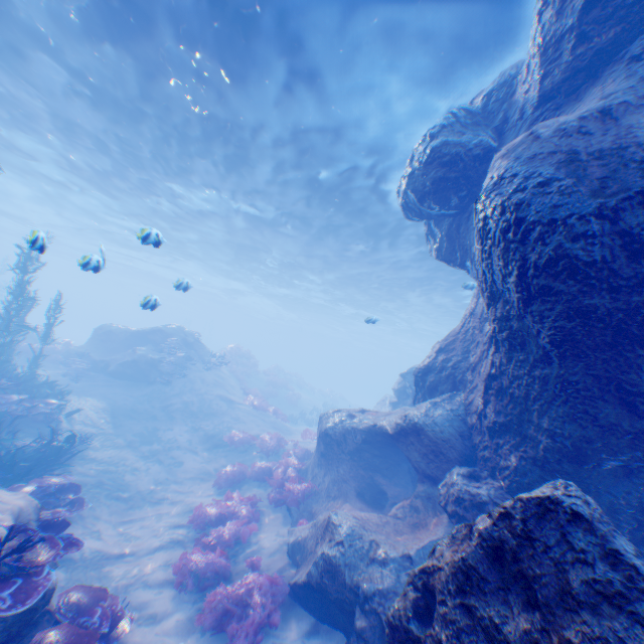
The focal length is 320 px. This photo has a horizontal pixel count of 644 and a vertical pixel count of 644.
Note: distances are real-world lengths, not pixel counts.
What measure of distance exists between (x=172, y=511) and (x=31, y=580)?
7.15 m

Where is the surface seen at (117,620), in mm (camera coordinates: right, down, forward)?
(-3510, 5114, 5520)

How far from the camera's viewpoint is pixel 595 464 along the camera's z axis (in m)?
4.86

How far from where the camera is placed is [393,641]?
375 cm

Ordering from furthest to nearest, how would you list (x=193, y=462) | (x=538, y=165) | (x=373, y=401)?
(x=373, y=401)
(x=193, y=462)
(x=538, y=165)

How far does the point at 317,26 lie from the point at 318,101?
2.38 metres

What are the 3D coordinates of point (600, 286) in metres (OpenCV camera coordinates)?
(3.47, -0.45, 4.01)

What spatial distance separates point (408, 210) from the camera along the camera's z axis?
9391 mm

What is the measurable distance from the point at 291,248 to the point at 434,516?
21435mm

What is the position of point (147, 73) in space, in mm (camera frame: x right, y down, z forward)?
(-6163, -8756, 11367)

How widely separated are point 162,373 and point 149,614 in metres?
14.0

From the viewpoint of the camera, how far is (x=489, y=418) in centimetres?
632

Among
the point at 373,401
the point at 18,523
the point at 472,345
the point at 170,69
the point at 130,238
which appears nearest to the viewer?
the point at 18,523

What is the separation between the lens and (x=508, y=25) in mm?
7438

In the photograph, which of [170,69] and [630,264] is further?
[170,69]

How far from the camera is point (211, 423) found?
56.3ft

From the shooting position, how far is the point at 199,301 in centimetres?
7500

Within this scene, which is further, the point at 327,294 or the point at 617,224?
the point at 327,294

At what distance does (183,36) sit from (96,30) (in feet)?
10.1

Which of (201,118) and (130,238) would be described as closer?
(201,118)

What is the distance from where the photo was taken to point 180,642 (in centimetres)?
621

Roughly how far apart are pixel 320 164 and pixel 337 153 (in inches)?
47.4

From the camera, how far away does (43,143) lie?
18.1m
